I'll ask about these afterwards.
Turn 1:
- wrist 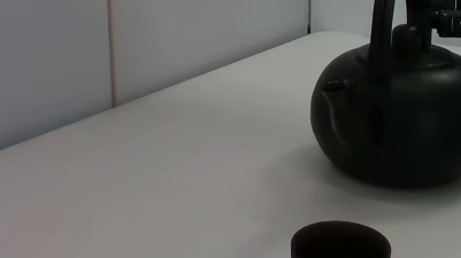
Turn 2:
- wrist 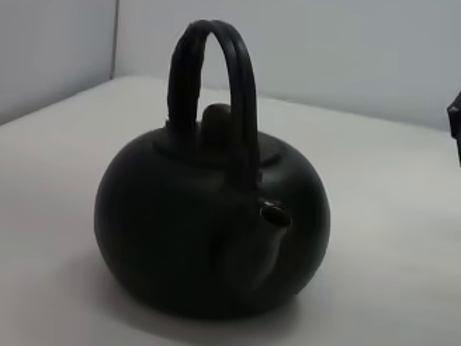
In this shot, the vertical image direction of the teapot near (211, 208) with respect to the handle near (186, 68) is down.
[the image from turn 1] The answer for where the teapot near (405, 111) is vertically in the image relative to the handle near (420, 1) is down.
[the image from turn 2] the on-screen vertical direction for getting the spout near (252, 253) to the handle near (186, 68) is up
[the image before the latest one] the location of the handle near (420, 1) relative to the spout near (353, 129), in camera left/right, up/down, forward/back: 5.7 centimeters to the right, 8.8 centimeters up and 7.0 centimeters forward
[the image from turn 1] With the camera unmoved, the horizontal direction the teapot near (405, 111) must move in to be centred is left.
